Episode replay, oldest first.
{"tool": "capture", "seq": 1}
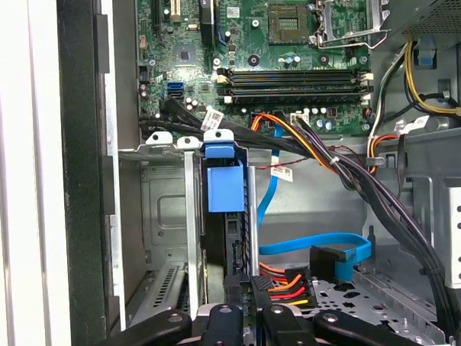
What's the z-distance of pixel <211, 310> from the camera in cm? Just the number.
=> 11.3
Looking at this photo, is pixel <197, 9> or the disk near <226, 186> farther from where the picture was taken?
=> pixel <197, 9>
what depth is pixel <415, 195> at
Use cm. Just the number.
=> 30.3
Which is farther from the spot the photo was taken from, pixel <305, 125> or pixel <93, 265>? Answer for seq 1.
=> pixel <305, 125>
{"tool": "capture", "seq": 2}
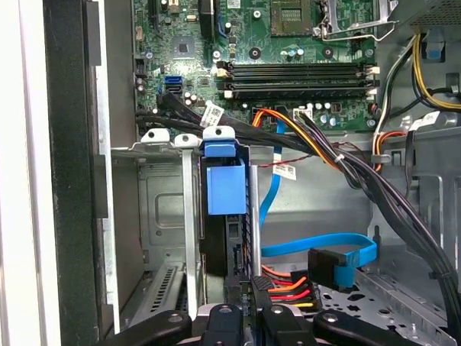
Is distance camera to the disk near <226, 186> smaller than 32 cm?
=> yep
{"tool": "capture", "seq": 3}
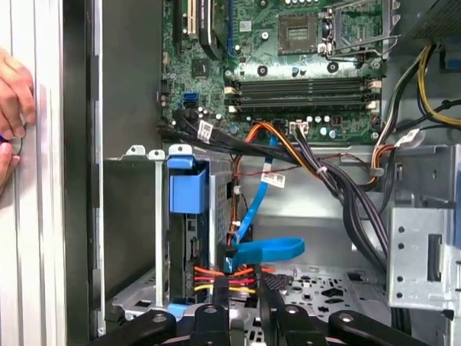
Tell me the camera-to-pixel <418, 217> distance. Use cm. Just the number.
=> 18.0
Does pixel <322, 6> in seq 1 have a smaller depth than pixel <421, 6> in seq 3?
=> nope
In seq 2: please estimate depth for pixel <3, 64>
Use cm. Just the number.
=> 31.0
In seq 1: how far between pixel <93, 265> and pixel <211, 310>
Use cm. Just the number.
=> 7.8
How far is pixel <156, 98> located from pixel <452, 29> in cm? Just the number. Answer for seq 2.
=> 29.9
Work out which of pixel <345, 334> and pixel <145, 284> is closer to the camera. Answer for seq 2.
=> pixel <345, 334>
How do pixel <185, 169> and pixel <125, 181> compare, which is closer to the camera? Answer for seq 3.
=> pixel <185, 169>
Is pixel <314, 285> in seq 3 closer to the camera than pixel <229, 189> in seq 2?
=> nope
